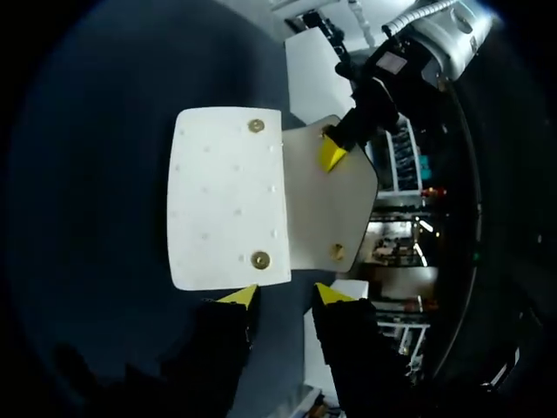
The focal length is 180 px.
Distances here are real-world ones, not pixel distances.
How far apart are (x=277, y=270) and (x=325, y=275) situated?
1.680 feet

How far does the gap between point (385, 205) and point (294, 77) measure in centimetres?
255.3

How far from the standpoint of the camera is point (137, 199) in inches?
6.55

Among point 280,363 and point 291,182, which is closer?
point 291,182

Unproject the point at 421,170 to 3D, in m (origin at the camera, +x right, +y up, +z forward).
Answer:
(1.783, 0.618, 1.929)

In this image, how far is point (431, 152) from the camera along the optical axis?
1.823m

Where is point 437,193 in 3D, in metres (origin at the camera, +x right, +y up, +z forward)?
(1.934, 0.296, 1.797)

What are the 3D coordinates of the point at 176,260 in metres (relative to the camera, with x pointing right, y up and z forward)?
(-0.111, -0.044, 0.156)

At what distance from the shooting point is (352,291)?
2.043 ft

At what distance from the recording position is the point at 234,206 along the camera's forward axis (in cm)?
17.8

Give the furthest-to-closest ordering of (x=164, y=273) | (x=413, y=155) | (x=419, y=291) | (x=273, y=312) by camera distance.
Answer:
(x=419, y=291) → (x=413, y=155) → (x=273, y=312) → (x=164, y=273)

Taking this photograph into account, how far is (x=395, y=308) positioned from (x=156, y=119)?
3.268m

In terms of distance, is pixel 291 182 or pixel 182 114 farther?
pixel 291 182

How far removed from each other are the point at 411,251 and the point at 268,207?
3.618m

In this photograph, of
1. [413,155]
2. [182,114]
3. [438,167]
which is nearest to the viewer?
[182,114]

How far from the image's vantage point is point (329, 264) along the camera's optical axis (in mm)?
211

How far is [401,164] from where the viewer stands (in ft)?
6.892

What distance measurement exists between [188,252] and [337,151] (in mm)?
187

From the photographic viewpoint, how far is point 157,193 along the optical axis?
0.190m

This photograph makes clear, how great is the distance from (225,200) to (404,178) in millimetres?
2548

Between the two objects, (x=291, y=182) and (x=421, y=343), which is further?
(x=421, y=343)

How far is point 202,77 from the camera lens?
0.225m

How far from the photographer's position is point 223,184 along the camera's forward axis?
177 millimetres
